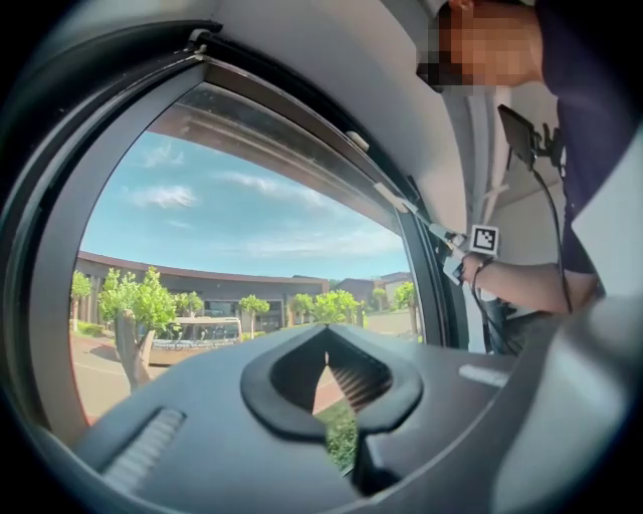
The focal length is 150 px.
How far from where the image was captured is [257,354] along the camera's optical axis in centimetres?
6.4

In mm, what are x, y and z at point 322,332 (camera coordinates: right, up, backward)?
(0, -53, -95)

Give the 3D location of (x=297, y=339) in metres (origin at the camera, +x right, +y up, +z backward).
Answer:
(-0.014, -0.050, -0.082)

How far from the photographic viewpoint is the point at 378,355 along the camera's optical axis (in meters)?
0.065

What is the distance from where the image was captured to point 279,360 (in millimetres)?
62

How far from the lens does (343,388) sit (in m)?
0.087

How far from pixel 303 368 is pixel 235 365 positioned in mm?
42

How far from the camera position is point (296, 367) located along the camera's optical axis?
0.239 feet

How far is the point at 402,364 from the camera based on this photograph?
0.055 meters

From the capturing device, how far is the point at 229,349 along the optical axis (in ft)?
0.214

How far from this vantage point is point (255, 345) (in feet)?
0.237

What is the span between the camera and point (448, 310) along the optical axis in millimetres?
454

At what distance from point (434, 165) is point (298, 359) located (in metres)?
0.764

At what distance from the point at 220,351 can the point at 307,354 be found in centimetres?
4.9

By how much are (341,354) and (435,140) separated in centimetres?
67.9

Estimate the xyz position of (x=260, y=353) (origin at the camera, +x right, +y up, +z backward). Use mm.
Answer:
(-31, -50, -65)

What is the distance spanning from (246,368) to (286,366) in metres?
0.021
